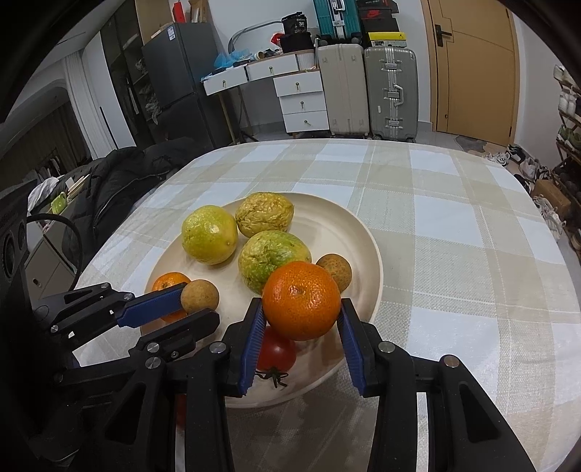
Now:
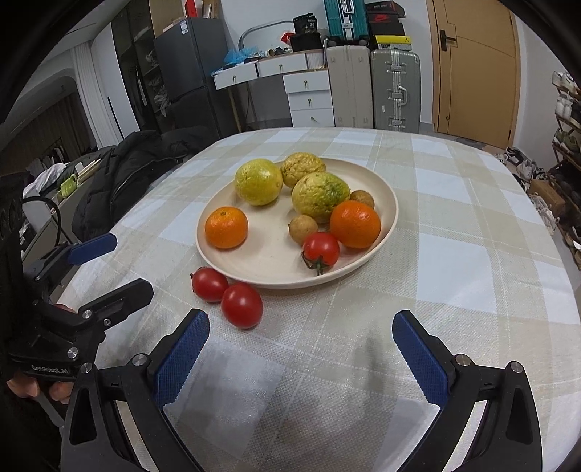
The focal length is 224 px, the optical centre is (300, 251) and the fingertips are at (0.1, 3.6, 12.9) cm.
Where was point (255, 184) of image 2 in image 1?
[200, 245]
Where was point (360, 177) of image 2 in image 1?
[337, 220]
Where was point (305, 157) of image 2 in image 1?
[262, 201]
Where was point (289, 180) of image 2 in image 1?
[246, 232]
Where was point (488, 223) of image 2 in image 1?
[503, 277]
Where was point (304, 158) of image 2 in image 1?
[261, 203]
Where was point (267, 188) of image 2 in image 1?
[215, 250]
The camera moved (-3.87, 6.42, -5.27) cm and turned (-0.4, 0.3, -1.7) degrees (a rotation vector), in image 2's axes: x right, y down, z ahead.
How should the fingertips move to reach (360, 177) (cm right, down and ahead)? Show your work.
In image 1: (337, 220)
Lens distortion: too large to triangulate
Depth ≈ 26.4 cm
Right of the camera ≈ 7.5 cm
Down from the camera ≈ -9.4 cm
From the fingertips = (right, down, depth) - fingertips = (7.5, -9.4, 26.4) - (0.1, 3.6, 12.9) = (7.4, -13.0, 13.5) cm
Is that point where the fingertips would close? no
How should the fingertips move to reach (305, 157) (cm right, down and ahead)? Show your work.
In image 1: (262, 201)
Lens distortion: small
Corrected for the turn = (262, 201) rotated by (0.4, -0.3, 1.7) degrees = (262, 198)
Shift in x = 262 - 305 = -43 px
Pixels from centre = 262 - 300 = -38 px
Depth = (focal length * move right - pixels from centre * move ahead) / shift = (224 * (-3.87) - (-38) * (-5.27)) / (-43) = (-866.88 - 200.26) / (-43) = -1067.14 / (-43) = 24.8 cm
Right of the camera ≈ 0.5 cm
Down from the camera ≈ -11.2 cm
From the fingertips = (right, down, depth) - fingertips = (0.5, -11.2, 24.8) - (0.1, 3.6, 12.9) = (0.4, -14.8, 11.9) cm
Is that point where the fingertips would close? no
